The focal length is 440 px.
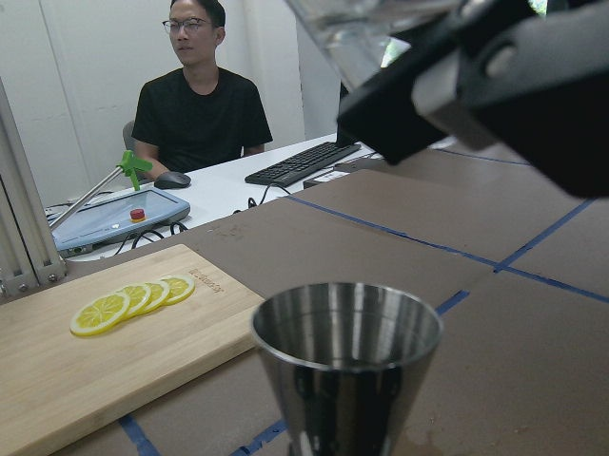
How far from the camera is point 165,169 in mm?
1621

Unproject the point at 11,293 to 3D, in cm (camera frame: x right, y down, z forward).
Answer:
(-34.3, 7.3, 51.5)

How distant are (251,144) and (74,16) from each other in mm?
1213

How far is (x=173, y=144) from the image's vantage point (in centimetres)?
167.7

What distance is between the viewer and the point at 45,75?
2.124 m

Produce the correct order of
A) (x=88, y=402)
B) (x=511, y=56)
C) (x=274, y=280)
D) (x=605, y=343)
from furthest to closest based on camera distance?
1. (x=274, y=280)
2. (x=605, y=343)
3. (x=88, y=402)
4. (x=511, y=56)

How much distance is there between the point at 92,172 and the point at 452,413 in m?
2.455

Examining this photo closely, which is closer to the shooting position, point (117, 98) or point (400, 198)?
point (400, 198)

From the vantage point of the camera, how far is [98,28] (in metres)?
2.222

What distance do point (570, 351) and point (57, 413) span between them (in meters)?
0.404

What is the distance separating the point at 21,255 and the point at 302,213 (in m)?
0.382

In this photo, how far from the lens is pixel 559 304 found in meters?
0.425

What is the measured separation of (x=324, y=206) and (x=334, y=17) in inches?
24.63

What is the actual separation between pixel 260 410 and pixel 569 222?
491mm

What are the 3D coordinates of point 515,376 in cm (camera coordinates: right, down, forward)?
(16.4, 11.4, 34.4)

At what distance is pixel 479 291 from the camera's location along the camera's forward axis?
18.08 inches

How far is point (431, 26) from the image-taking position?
0.093 metres

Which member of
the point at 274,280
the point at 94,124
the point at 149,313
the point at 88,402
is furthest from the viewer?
the point at 94,124

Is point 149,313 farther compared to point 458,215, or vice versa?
point 458,215

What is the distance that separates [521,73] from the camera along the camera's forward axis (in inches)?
2.61

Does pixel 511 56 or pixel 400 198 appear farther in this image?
pixel 400 198

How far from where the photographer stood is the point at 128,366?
36.7 cm

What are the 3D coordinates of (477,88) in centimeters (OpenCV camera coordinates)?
(2.9, -2.4, 7.4)
